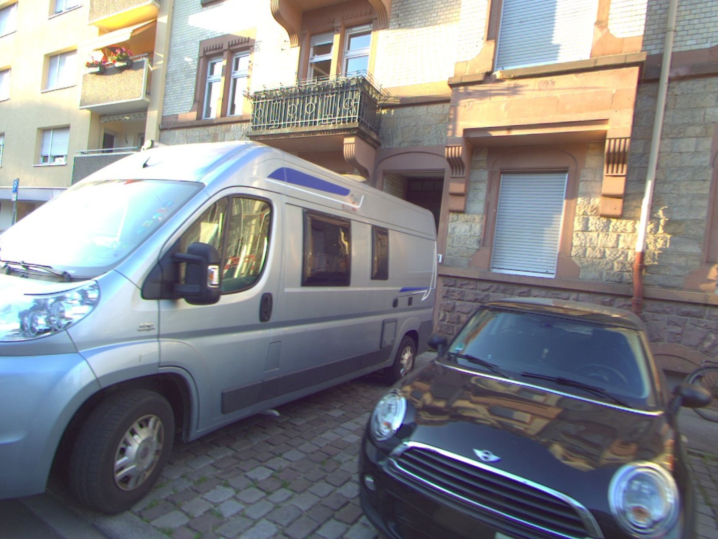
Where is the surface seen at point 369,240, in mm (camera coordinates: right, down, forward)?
(114, -298, 4822)

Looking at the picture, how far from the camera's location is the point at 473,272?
8.26m

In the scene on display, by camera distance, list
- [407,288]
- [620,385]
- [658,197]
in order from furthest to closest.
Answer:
[658,197] → [407,288] → [620,385]

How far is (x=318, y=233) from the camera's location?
189 inches

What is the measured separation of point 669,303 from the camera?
6.89 m

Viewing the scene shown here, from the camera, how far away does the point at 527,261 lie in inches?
323

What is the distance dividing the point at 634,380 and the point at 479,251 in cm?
509

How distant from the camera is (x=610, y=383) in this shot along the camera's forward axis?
9.72ft

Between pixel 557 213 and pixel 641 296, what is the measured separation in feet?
6.24

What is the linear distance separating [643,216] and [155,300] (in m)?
7.39

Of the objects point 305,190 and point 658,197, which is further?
point 658,197

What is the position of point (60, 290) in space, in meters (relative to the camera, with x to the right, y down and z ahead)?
(-1.59, 0.11, 2.31)

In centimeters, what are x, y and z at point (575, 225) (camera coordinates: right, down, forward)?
(367, -72, 769)

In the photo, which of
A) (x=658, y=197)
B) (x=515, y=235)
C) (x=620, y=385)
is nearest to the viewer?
(x=620, y=385)

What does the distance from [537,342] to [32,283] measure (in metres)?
3.91

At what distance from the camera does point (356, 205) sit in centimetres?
459

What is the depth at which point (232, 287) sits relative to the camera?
3.17 m

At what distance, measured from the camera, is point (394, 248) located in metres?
5.39

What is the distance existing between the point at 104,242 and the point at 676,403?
364 centimetres

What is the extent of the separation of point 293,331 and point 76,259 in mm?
1679

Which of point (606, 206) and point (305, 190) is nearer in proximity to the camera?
point (305, 190)

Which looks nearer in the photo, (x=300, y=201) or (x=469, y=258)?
(x=300, y=201)

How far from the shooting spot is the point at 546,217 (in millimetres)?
8097
